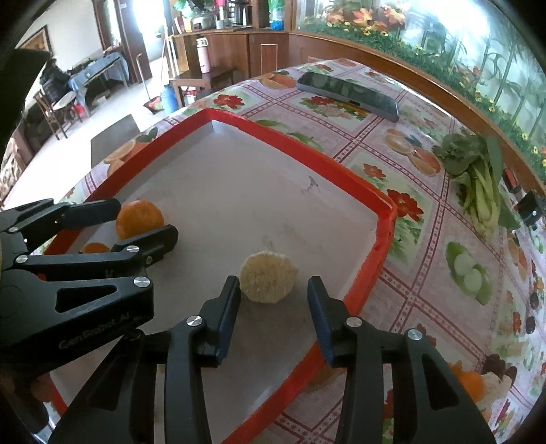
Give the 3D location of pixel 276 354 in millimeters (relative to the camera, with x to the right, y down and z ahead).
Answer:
(3, 75, 108)

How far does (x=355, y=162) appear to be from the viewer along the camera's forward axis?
190 millimetres

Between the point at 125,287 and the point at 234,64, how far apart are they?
146.9cm

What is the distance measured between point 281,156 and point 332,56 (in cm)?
112.5

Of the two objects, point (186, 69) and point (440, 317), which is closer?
point (440, 317)

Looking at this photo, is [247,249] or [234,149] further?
[234,149]

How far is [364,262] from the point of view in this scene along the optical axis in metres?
0.129

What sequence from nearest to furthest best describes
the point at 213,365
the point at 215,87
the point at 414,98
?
the point at 213,365 → the point at 414,98 → the point at 215,87

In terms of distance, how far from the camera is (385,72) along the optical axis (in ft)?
2.336

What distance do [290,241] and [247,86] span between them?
247 millimetres

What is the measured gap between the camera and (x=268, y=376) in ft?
0.332

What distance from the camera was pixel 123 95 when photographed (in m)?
2.019

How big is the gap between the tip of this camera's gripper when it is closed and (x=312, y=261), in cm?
3.1

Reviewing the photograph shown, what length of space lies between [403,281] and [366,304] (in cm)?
3.7

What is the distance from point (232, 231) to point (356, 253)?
89mm

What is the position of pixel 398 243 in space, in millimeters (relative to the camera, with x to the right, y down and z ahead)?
(103, 13, 148)

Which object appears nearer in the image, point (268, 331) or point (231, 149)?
point (268, 331)

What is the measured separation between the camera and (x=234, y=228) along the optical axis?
0.148 metres

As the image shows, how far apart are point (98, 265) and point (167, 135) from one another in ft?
0.470

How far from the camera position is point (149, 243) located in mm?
107

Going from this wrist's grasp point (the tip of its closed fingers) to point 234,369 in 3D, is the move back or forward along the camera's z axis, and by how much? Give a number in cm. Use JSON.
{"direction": "back", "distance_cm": 2.7}

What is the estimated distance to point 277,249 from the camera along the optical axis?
141mm

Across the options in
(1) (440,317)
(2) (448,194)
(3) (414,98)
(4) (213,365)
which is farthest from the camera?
(3) (414,98)

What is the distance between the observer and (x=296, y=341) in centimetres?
11.3

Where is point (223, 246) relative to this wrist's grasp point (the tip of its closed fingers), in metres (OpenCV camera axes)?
(-0.034, -0.024, 0.012)

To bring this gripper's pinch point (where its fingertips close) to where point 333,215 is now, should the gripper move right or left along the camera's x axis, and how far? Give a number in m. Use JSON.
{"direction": "right", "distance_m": 0.047}

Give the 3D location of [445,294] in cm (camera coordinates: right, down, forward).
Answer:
(14.4, 5.5, 12.3)
